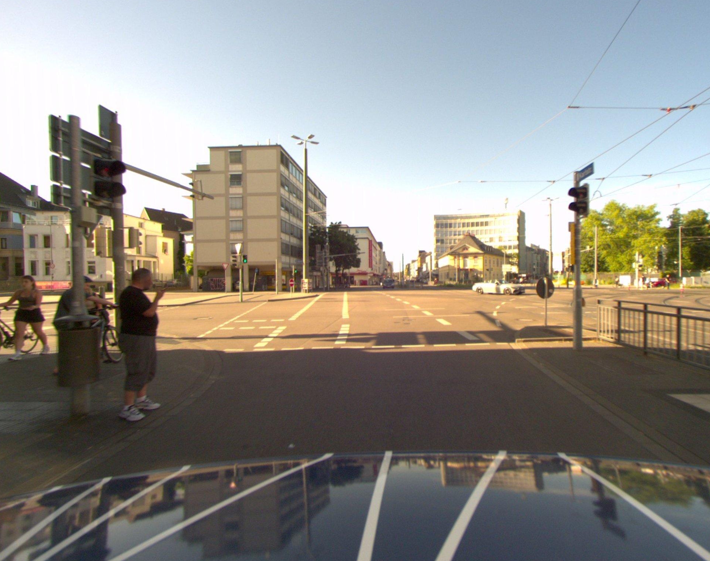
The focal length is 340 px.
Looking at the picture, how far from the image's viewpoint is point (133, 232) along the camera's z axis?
55143mm

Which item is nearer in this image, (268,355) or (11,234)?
(268,355)

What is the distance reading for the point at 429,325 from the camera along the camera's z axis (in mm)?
11269

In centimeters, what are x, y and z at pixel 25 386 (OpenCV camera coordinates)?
(-530, 173, 605)

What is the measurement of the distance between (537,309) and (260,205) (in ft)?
130

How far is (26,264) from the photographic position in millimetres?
56874

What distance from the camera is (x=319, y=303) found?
72.2ft

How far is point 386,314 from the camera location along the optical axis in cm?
1475

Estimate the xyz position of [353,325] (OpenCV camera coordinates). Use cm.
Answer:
(-1, 162, 1207)

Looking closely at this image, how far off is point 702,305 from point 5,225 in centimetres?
7982

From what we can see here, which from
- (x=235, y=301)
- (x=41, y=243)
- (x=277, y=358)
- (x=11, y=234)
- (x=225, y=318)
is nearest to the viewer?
(x=277, y=358)

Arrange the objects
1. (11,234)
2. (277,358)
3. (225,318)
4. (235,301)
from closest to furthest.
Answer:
(277,358) → (225,318) → (235,301) → (11,234)

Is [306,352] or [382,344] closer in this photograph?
[306,352]

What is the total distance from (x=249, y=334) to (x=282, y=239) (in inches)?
1448

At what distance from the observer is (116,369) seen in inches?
159

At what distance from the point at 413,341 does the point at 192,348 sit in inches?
232

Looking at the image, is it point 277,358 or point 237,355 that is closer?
point 277,358

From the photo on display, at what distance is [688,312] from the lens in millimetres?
12834

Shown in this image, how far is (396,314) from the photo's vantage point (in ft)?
48.7

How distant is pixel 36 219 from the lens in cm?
5073

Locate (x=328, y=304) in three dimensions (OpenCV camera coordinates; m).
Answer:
(-1.51, 1.47, 20.70)

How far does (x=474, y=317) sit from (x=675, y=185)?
1457 cm

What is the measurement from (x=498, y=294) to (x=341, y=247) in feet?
108
